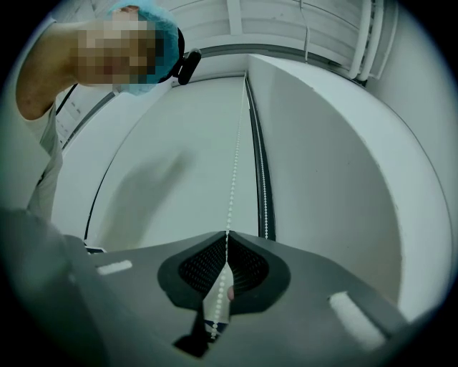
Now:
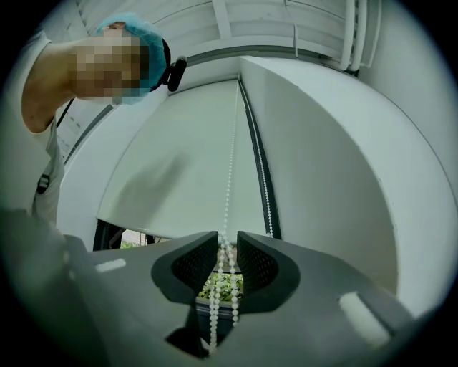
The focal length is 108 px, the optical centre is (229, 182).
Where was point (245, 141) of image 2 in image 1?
[247, 140]
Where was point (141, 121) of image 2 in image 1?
[142, 111]
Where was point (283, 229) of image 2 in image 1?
[278, 233]
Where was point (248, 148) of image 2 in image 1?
[249, 148]
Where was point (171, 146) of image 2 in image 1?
[170, 139]
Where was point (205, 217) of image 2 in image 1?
[199, 216]
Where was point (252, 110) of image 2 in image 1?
[257, 108]
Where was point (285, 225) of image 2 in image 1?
[281, 230]
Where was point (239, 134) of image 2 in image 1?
[241, 132]
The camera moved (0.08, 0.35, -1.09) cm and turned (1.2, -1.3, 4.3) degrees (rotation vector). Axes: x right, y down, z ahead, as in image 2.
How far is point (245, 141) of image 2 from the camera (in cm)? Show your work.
In image 1: (247, 140)
Lens distortion: small
With the camera's turn undone = (247, 140) rotated by (-1.2, 1.3, -4.3) degrees = (246, 141)
Shift in x = 246 - 245 = 1 px, too small to triangulate
Depth ≈ 35.7 cm
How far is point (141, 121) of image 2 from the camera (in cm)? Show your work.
In image 1: (142, 111)
Lens distortion: too large to triangulate
Depth ≈ 59.6 cm
